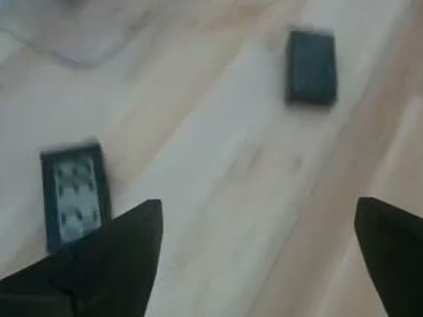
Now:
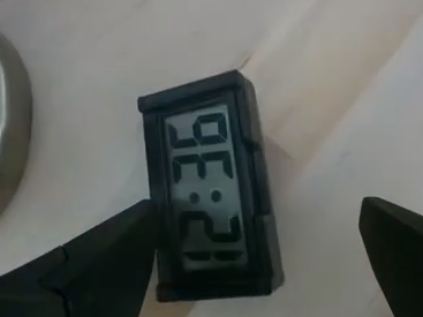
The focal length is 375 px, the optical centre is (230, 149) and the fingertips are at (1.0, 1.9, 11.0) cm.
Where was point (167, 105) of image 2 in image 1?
[56, 157]
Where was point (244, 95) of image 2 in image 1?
[101, 151]
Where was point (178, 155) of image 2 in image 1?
[61, 182]
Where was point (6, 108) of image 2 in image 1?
out of view
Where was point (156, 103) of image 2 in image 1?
[49, 157]
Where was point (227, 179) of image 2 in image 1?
[91, 194]
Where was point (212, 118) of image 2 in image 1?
[83, 163]
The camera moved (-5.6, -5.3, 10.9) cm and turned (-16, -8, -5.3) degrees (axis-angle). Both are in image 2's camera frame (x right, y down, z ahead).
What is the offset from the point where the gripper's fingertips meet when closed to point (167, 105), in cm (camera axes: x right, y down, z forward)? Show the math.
Same point in image 1: (56, 157)
Lens distortion: small
With the camera's turn undone = (56, 157) rotated by (16, 8, 5.3) degrees = (116, 39)
Parallax in y = 39 - 105 = -66 px
Pixels from centre = 39 - 149 = -110 px
Depth = (focal length × move down - pixels from centre × move ahead) / parallax = (375 × (-5.3) - (-110) × 10.9) / (-66) = (-1987.5 - (-1199)) / (-66) = -788.5 / (-66) = 11.9 cm
Right of the camera = (x - centre x) × depth / focal length = (167 - 230) × 11.9 / 375 = -2.0 cm
Down from the camera = (y - centre y) × depth / focal length = (105 - 149) × 11.9 / 375 = -1.4 cm
Offset = (right, down, depth) - fingertips = (-2.0, -1.4, 11.9) - (1.0, 1.9, 11.0) = (-3.0, -3.3, 0.9) cm
Between the fingers? no
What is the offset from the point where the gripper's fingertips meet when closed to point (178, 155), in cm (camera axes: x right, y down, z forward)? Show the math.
Same point in image 1: (61, 182)
Lens distortion: small
With the camera's turn undone = (61, 182) rotated by (16, 8, 5.3) degrees = (121, 64)
Parallax in y = 64 - 155 = -91 px
Pixels from centre = 64 - 149 = -85 px
Depth = (focal length × move down - pixels from centre × move ahead) / parallax = (375 × (-5.3) - (-85) × 10.9) / (-91) = (-1987.5 - (-926.5)) / (-91) = -1061 / (-91) = 11.7 cm
Right of the camera = (x - centre x) × depth / focal length = (178 - 230) × 11.7 / 375 = -1.6 cm
Down from the camera = (y - centre y) × depth / focal length = (155 - 149) × 11.7 / 375 = 0.2 cm
Offset = (right, down, depth) - fingertips = (-1.6, 0.2, 11.7) - (1.0, 1.9, 11.0) = (-2.6, -1.7, 0.7) cm
Between the fingers? maybe
